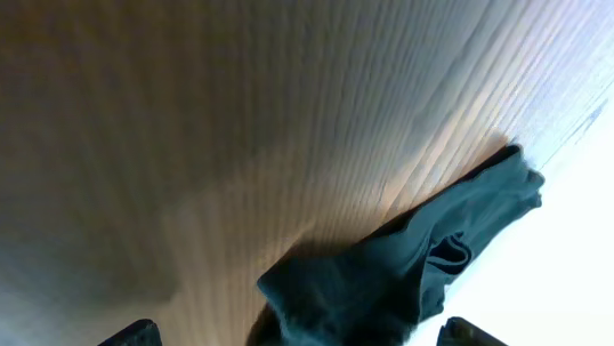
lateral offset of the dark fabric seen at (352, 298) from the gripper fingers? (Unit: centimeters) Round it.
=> right: 2 centimeters
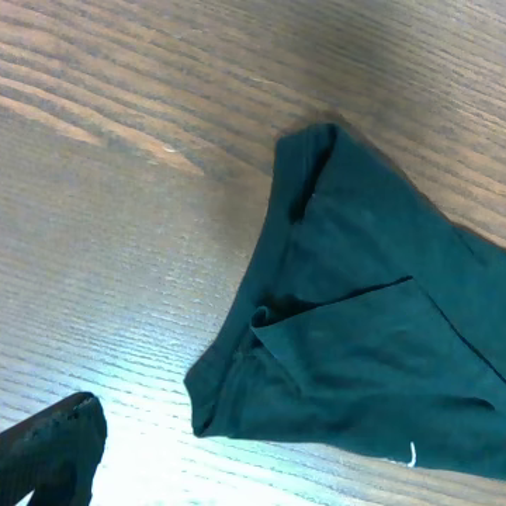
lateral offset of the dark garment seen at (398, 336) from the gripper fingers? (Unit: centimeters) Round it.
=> right: 5 centimeters
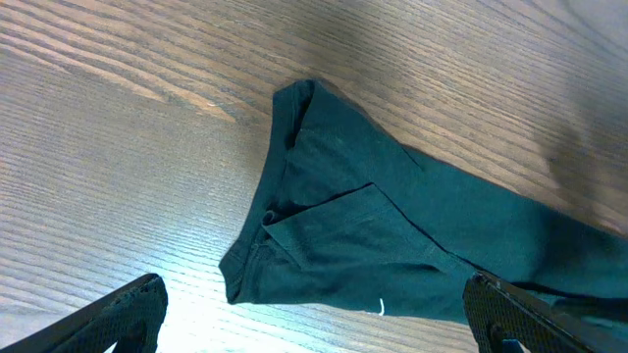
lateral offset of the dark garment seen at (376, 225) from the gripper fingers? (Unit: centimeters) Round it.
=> right: 5 centimeters
